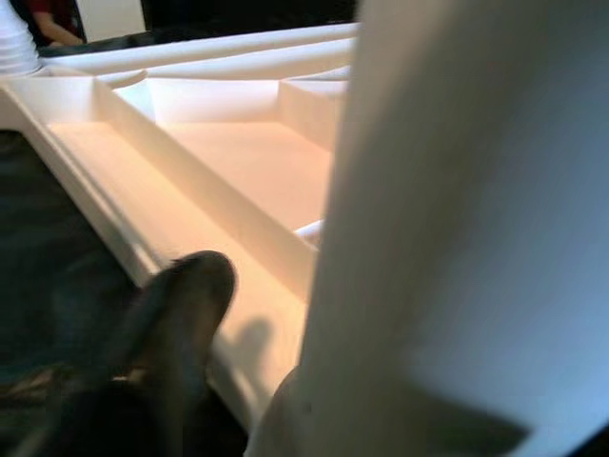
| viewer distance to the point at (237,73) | 30.7 cm |
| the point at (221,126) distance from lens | 26.3 cm |
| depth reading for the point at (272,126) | 27.0 cm |
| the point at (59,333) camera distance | 14.2 cm |
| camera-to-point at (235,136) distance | 25.3 cm |
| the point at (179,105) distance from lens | 26.0 cm |
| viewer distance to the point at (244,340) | 13.0 cm |
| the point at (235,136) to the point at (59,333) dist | 15.5 cm |
